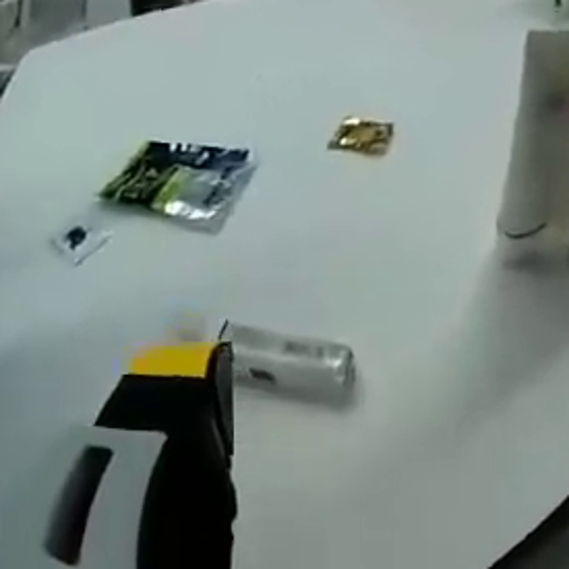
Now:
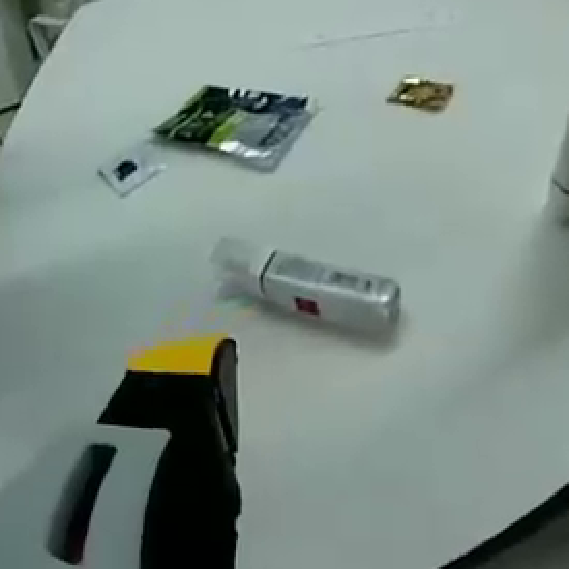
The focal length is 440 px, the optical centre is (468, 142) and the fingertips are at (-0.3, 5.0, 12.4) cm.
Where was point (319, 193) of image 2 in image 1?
[265, 254]
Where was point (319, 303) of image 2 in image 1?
[273, 372]
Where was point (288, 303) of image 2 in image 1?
[244, 372]
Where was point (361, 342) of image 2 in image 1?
[319, 405]
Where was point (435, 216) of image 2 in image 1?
[382, 269]
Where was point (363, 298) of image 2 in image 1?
[316, 365]
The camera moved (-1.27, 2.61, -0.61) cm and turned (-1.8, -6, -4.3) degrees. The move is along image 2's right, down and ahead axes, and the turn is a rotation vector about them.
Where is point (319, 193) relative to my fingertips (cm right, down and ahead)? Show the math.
In image 1: (265, 254)
Lens distortion: too large to triangulate
Estimated depth ≈ 34.1 cm
Right of the camera ≈ -12.1 cm
Down from the camera ≈ 4.2 cm
Offset = (right, down, depth) - fingertips = (-12.1, 4.2, 34.1) - (-0.3, 5.0, 12.4) = (-11.8, -0.8, 21.7) cm
Between the fingers? no
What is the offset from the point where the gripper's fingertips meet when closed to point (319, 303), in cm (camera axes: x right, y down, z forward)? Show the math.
In image 1: (273, 372)
Lens distortion: too large to triangulate
Estimated depth ≈ 23.5 cm
Right of the camera ≈ -8.7 cm
Down from the camera ≈ 9.4 cm
Offset = (right, down, depth) - fingertips = (-8.7, 9.4, 23.5) - (-0.3, 5.0, 12.4) = (-8.4, 4.4, 11.1) cm
Between the fingers? no
